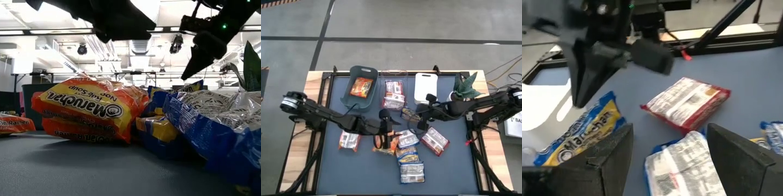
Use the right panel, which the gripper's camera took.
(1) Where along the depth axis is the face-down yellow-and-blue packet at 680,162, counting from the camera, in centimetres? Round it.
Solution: 23 cm.
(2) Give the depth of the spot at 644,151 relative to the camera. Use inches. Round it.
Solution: 12 in.
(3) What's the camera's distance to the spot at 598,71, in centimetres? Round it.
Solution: 20 cm.
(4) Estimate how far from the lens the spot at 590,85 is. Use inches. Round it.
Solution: 8 in.
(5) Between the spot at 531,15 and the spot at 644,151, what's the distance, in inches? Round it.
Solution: 10 in.
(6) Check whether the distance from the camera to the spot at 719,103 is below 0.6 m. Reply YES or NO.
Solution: YES.
